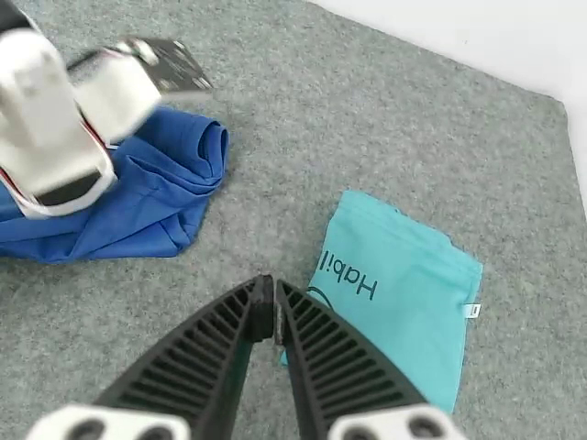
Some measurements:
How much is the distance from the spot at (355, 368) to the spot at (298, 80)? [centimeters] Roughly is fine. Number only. 40
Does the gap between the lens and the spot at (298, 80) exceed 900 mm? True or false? false
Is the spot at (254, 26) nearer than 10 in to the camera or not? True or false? false
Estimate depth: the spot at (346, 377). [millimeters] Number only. 91
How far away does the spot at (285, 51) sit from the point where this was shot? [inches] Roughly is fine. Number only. 18
